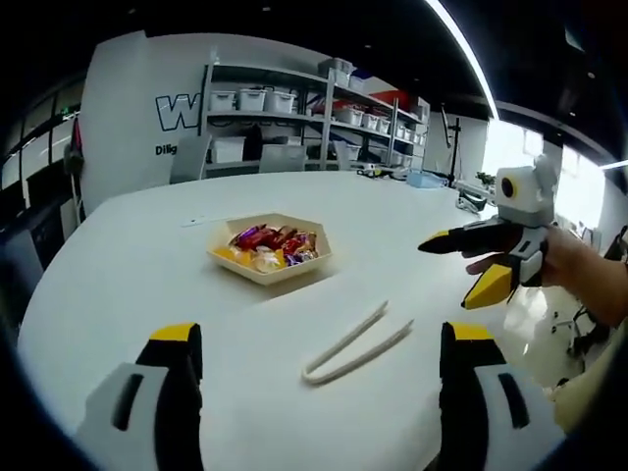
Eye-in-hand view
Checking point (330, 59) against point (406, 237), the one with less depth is point (406, 237).
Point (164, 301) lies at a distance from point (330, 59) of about 3108 millimeters.
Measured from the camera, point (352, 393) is 144 millimeters away.
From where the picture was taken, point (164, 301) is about 210 millimeters away.
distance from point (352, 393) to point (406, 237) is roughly 393 millimeters
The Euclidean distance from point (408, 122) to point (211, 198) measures 4478 millimeters.
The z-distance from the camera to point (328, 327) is 220 millimeters.
